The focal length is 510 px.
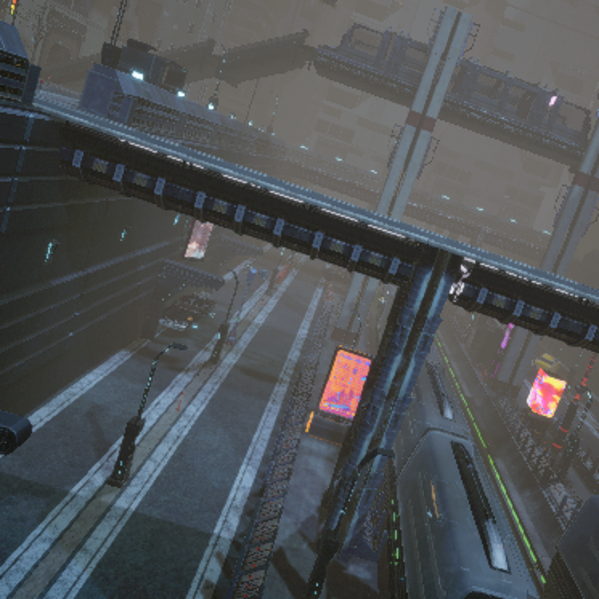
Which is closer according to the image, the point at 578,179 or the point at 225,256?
the point at 578,179

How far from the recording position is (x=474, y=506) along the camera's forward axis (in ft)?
51.3

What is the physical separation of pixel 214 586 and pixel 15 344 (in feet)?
34.5

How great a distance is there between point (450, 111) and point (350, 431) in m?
28.0

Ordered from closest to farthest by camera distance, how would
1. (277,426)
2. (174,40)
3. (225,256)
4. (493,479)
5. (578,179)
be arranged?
1. (277,426)
2. (493,479)
3. (578,179)
4. (225,256)
5. (174,40)

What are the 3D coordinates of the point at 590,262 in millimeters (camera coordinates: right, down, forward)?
(36481, -4654, 59444)

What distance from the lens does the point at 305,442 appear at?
26.7 m

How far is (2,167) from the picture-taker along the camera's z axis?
15.3 metres

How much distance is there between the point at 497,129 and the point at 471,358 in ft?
73.1

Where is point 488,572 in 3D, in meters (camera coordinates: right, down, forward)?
(5.69, 7.97, 15.41)

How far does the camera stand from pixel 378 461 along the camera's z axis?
18601 millimetres

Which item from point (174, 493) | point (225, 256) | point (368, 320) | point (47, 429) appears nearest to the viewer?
point (174, 493)

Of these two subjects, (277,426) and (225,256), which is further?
(225,256)

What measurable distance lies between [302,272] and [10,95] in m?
48.1

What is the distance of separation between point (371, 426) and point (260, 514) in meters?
5.70

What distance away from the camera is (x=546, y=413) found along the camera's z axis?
38358 millimetres

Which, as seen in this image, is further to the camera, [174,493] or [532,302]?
[174,493]

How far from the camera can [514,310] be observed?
1658 cm

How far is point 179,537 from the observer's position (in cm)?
1905

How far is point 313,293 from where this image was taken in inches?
2153

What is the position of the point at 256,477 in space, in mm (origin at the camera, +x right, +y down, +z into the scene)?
(-1591, 7318, 23082)

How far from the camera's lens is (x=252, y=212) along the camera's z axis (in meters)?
17.1

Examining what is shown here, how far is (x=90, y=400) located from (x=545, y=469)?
2404cm
